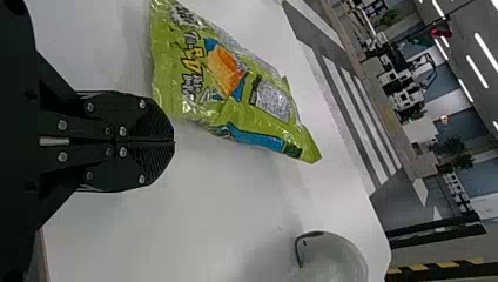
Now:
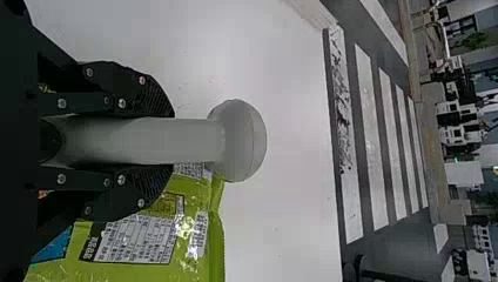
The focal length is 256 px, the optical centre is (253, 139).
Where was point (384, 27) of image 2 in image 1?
[314, 21]
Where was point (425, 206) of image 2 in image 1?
[400, 166]
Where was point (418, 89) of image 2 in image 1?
[360, 68]
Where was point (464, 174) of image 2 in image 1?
[420, 131]
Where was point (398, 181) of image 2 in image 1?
[371, 150]
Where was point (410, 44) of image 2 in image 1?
[340, 30]
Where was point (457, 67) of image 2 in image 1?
[384, 42]
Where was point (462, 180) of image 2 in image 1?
[420, 136]
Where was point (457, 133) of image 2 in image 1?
[403, 97]
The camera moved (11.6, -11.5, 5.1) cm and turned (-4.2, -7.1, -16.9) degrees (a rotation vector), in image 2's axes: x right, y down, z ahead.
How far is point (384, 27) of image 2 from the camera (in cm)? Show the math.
Match in image 1: (314, 21)
Lens distortion: small
With the camera's turn undone = (314, 21) rotated by (4.2, 7.1, 16.9) degrees = (389, 21)
Shift in y = 21 - 27 = -6 px, too small to triangulate
Estimated depth ≈ 450.7 cm
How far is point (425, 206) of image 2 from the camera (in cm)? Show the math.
Match in image 1: (400, 166)
Lens distortion: small
With the camera's turn undone = (400, 166) rotated by (4.2, 7.1, 16.9) degrees = (430, 198)
Shift in y = 198 - 206 = -8 px, too small to triangulate
Estimated depth ≈ 504.2 cm
